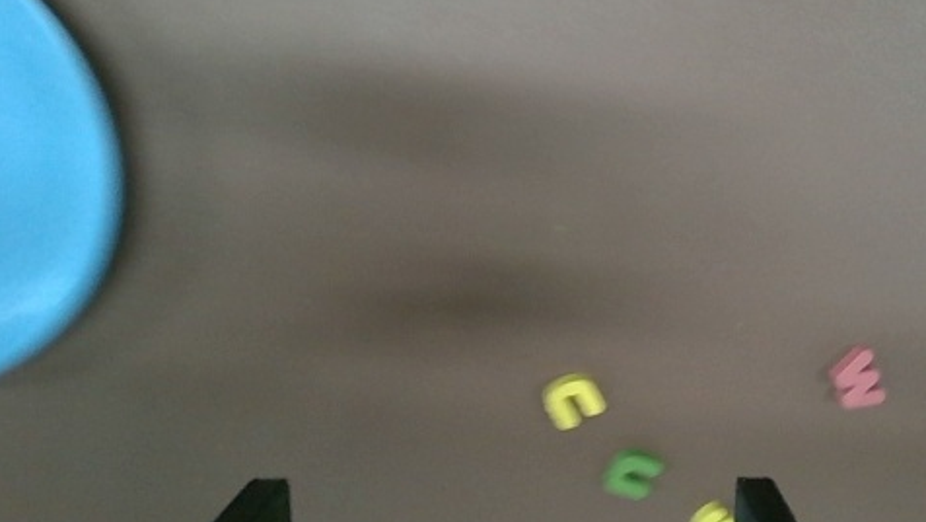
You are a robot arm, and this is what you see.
- In order to align with the blue plate at (x=26, y=147), should the arm translate left or right?
- Left
- how far ahead of the gripper tips is the blue plate at (x=26, y=147) along its axis
Use cm.
- 13.7 centimetres
- you need to point at the blue plate at (x=26, y=147) - up or down in your camera picture?
- Up
